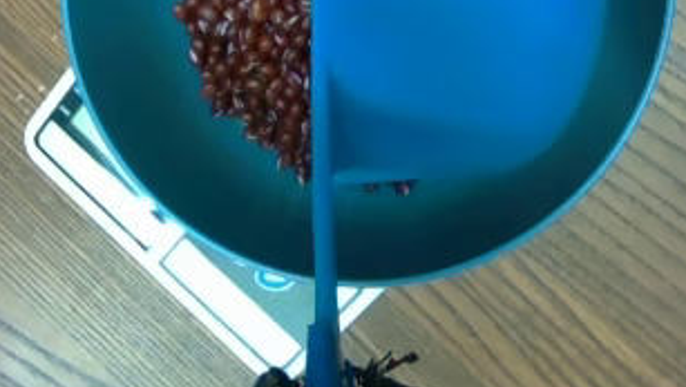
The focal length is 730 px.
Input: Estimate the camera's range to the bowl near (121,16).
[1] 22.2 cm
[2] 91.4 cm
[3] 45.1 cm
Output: 1
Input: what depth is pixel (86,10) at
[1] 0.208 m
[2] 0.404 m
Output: 1
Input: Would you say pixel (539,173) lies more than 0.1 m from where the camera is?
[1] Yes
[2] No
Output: 1
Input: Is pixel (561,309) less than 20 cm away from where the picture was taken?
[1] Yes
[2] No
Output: 2
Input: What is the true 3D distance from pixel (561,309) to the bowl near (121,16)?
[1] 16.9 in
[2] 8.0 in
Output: 2
